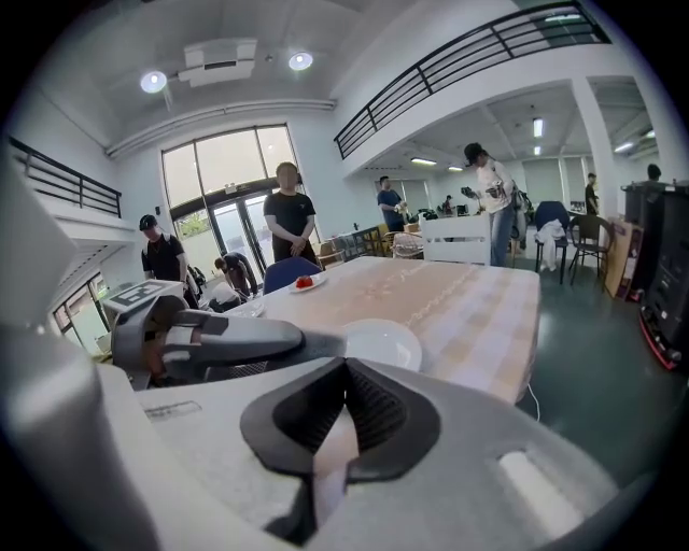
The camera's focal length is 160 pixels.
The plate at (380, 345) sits 0.21 metres from the camera.
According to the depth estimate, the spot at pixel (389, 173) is 4.45 metres from the camera.
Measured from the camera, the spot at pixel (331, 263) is 3.65 metres away.
